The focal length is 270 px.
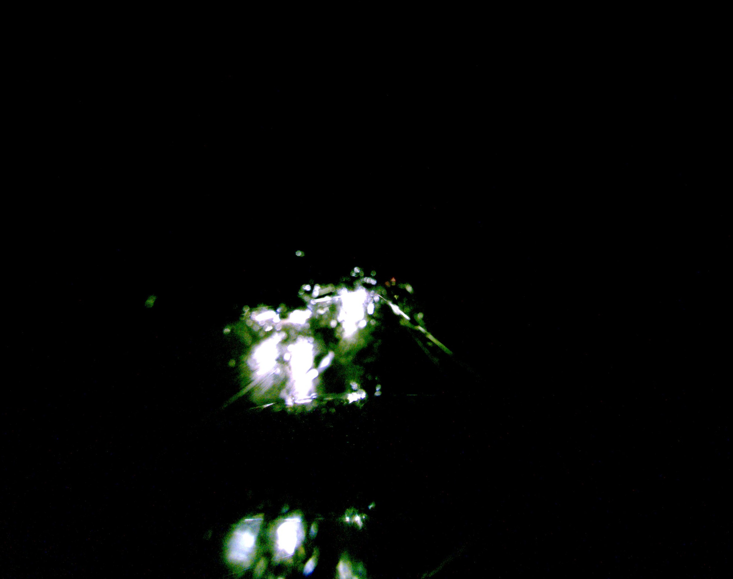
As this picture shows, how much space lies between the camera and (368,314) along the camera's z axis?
1726 centimetres

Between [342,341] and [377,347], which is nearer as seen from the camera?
[377,347]

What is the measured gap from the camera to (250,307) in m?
13.8

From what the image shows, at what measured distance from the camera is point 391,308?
21.2m

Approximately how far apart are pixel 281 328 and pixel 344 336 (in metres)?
3.32

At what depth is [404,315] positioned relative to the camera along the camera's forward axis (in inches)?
606

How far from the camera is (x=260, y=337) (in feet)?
30.5

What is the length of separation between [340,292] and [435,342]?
4459 centimetres

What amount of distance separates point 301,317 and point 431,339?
5374 mm

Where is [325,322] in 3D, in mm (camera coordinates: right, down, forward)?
(-2115, 1572, 12505)

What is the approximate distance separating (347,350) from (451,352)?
2.53 m

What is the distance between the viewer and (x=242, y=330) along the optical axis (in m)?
11.2

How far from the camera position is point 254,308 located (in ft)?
46.4

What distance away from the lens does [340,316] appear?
1569 cm

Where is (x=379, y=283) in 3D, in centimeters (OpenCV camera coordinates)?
(120, -61, 4482)

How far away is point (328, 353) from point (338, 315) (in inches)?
376

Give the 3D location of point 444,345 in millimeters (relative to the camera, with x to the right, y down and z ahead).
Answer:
(1838, 1440, 6968)

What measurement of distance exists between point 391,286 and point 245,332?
3510cm

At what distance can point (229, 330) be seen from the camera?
10.8 metres
